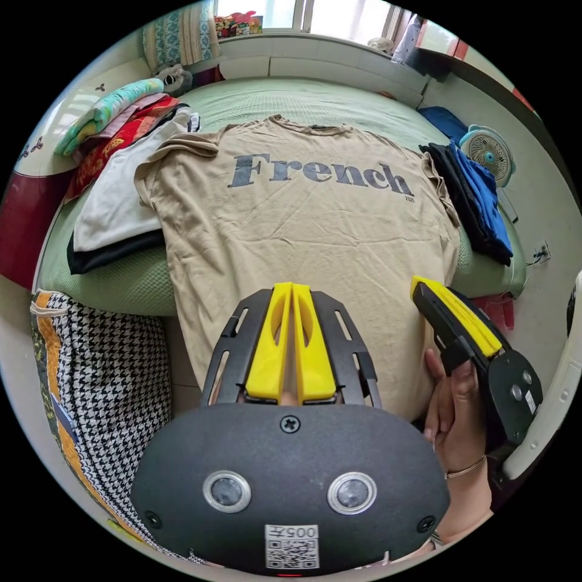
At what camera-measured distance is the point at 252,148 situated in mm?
292

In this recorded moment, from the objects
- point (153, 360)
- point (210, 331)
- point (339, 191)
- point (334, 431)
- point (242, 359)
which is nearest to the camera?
point (334, 431)

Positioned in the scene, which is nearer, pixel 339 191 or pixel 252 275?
pixel 252 275

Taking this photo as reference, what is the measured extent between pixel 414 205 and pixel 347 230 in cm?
19.2

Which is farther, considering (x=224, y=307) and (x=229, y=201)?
(x=229, y=201)

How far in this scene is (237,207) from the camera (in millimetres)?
261

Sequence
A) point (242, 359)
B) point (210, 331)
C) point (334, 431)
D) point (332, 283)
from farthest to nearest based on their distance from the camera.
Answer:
point (332, 283)
point (210, 331)
point (242, 359)
point (334, 431)

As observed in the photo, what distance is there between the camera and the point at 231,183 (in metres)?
0.270

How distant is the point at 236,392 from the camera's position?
0.200 ft

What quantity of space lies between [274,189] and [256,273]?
164mm

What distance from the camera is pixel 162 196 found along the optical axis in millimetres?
218

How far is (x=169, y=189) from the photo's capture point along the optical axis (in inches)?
8.68

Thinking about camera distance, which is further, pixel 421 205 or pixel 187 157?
pixel 421 205

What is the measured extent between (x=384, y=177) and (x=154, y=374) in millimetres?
962

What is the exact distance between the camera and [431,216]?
0.929ft

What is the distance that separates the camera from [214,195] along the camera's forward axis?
0.264 meters

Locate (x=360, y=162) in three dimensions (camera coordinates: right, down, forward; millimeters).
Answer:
(153, -307, 309)

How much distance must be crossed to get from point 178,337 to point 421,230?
920mm

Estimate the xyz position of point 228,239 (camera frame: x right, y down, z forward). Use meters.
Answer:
(-0.102, -0.086, 0.242)

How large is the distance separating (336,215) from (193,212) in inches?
9.45

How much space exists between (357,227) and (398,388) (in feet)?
0.862

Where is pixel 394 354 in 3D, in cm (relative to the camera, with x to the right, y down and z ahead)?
(14.2, 8.5, 21.1)

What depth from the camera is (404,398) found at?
19.7 cm
